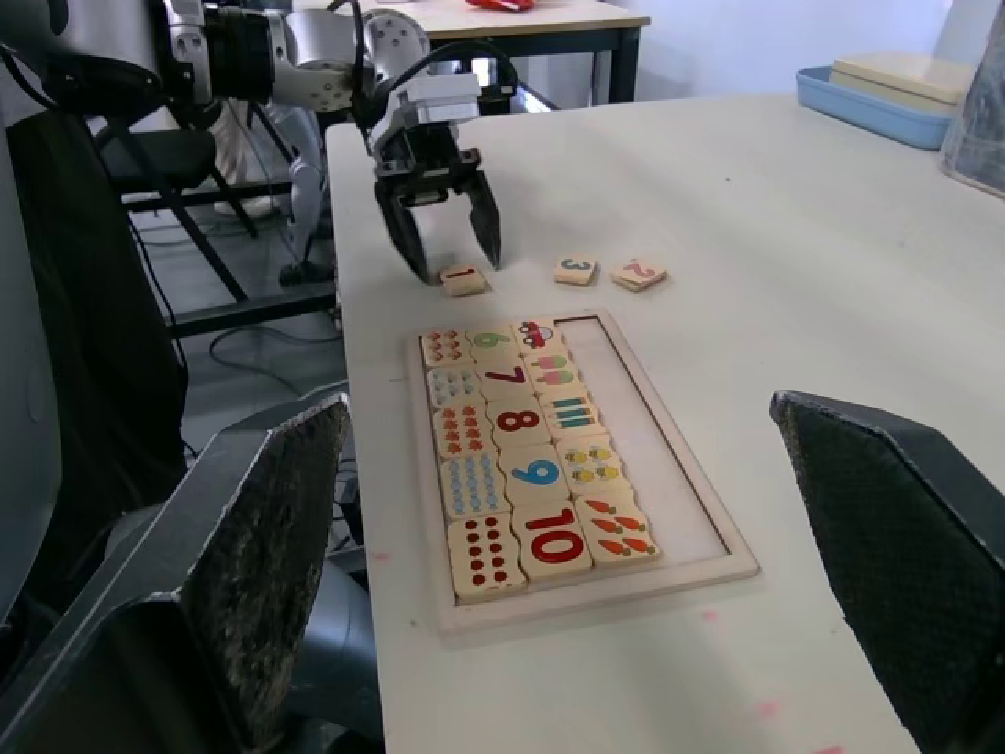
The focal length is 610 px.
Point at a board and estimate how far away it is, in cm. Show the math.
Position in the image: (553, 448)
Endpoints: (419, 483), (682, 436)
Apparent span = √((682 - 419)² + (483 - 436)²) = 267 px
Physical span ≈ 12.9 cm
Depth = focal length · physical span / apparent span = 610 · 12.9 / 267 = 29.5 cm
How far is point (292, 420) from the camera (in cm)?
8.1
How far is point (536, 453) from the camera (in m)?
0.291
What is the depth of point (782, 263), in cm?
43.7
